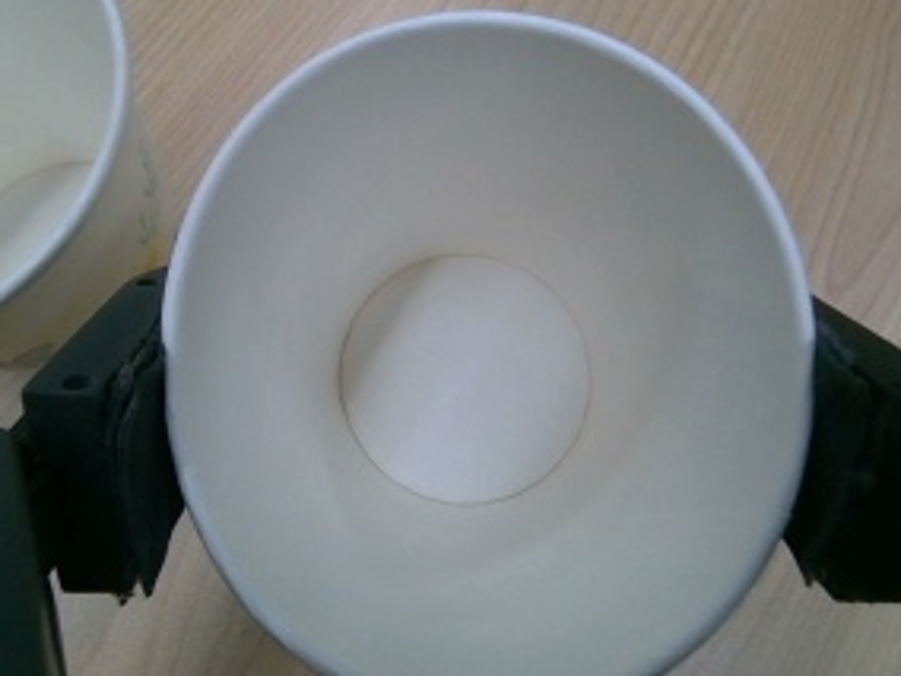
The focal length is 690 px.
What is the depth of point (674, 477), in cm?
9.0
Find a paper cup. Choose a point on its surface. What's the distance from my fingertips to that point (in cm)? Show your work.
Where the fingertips would meet: pixel (442, 307), depth ~ 11.2 cm
Paper cup: pixel (486, 357), depth ~ 13.8 cm
Ahead = object depth - fingertip depth = 13.8 - 11.2 = 2.6 cm
Right of the fingertips ~ 1.1 cm
Down from the fingertips ~ 1.0 cm
Straight-line distance = sqrt(ahead**2 + right**2 + down**2) = sqrt(2.6**2 + 1.1**2 + 1.0**2) = 3.0 cm
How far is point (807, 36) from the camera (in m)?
0.195
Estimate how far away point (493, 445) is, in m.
0.132
